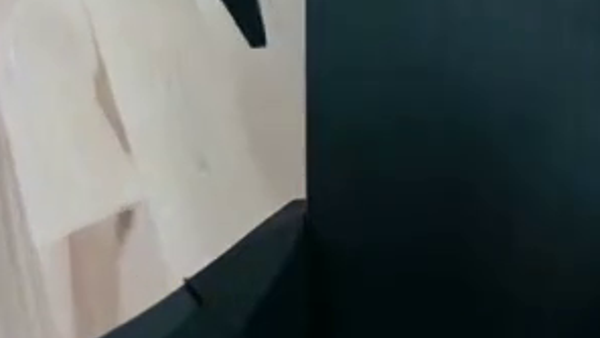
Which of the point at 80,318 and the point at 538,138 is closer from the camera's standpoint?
the point at 538,138

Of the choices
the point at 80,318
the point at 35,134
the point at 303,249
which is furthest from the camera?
the point at 35,134

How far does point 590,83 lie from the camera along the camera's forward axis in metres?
0.090

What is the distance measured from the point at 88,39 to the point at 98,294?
109 mm

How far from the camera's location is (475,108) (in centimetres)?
9.4

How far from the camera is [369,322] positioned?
0.312 ft

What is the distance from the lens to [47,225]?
277 millimetres

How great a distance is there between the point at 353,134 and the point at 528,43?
0.029 m

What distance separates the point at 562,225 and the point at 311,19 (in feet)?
0.158

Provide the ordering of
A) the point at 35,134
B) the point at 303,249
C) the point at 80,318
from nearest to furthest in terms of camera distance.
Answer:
the point at 303,249 → the point at 80,318 → the point at 35,134

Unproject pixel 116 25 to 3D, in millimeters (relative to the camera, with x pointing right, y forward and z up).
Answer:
(-77, 300, 63)

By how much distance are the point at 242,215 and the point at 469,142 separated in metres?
0.174

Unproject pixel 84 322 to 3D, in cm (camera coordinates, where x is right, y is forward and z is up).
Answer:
(-7.6, 26.2, -5.5)

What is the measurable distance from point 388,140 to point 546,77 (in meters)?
0.025

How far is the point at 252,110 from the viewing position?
0.273m

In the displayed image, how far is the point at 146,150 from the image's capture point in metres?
0.278

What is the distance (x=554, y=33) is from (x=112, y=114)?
0.737 ft

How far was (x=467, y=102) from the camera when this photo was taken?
0.094 meters

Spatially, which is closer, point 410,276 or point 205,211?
point 410,276

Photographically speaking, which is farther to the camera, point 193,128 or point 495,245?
point 193,128

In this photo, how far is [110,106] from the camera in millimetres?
288

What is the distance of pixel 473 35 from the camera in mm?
94

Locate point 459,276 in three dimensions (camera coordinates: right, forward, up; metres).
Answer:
(0.023, 0.093, -0.015)
